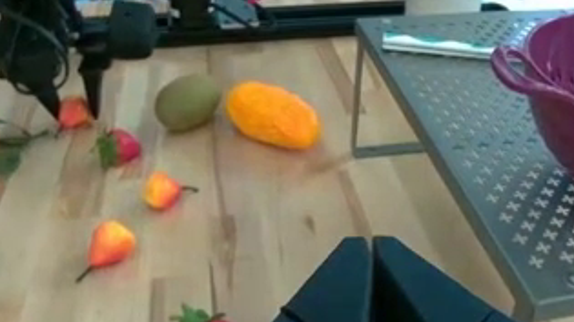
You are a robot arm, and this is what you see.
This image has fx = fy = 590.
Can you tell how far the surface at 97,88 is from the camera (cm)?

Approx. 59.0 centimeters

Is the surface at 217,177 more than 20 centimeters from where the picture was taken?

Yes

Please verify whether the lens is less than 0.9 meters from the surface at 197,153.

Yes

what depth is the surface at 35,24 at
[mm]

Approx. 504 millimeters

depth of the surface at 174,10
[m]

Approx. 0.777 meters

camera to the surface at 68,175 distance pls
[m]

Approx. 0.555 meters

